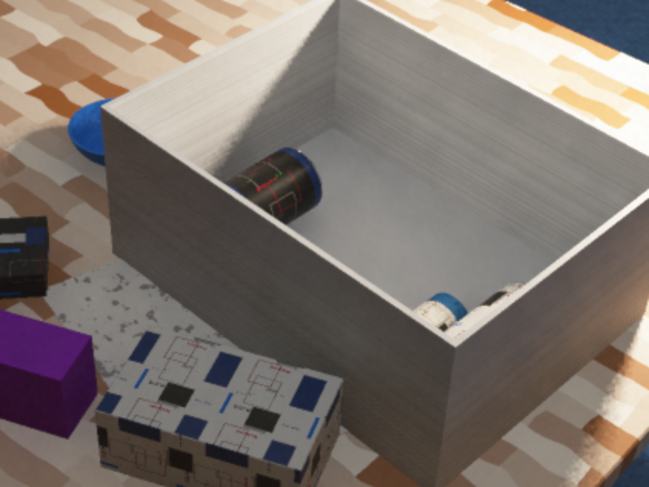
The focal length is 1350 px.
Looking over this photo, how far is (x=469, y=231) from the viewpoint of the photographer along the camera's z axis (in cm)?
131.7

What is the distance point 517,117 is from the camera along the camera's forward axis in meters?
1.234

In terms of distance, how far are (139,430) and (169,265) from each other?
8.34 inches

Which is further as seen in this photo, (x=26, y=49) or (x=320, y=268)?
(x=26, y=49)

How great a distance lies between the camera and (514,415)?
112.1 centimetres

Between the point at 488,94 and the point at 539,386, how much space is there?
28.5 cm

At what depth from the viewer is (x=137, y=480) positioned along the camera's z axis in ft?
3.536

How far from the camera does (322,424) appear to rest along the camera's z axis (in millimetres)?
1038

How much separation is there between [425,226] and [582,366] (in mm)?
224

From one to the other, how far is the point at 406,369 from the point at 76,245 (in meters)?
0.409

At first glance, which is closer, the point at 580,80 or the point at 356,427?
the point at 356,427

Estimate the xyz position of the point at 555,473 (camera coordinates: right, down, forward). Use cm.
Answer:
(18.8, 18.8, 109.8)

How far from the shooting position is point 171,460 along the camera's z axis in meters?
1.047

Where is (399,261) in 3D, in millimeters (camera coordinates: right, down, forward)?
(71, 17, 1280)

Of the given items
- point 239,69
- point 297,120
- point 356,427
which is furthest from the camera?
point 297,120

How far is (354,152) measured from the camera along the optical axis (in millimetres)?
1404

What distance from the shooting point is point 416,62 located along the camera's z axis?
1.297 meters
